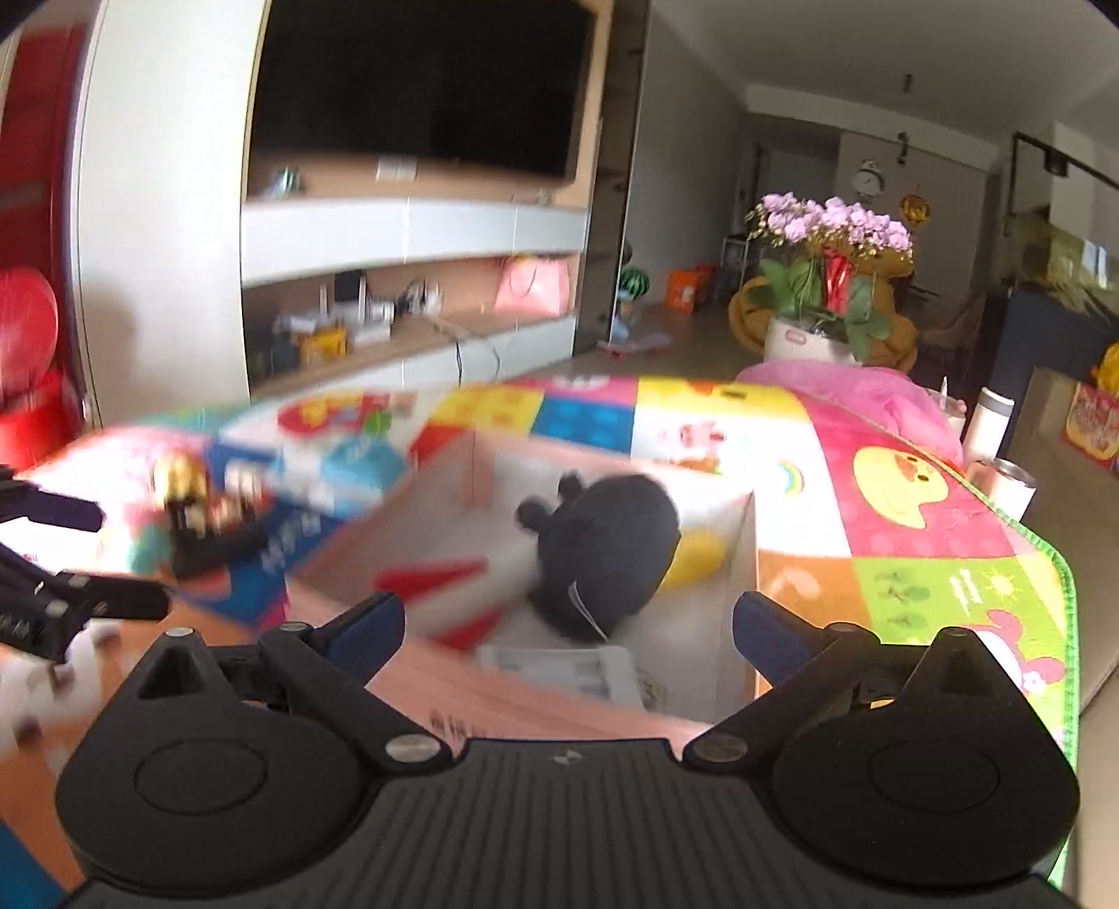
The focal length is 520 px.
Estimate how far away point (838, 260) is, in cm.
100.1
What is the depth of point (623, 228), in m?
2.61
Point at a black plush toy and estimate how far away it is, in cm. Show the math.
Location: (609, 553)
Endpoints: (593, 482), (613, 634)
Apparent span = √((613 - 593)² + (634 - 482)²) = 153 px
Physical span ≈ 8.4 cm
Depth = focal length · physical span / apparent span = 520 · 8.4 / 153 = 28.5 cm
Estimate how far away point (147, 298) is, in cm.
83.6
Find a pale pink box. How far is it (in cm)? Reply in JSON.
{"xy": [532, 707], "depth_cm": 16.8}
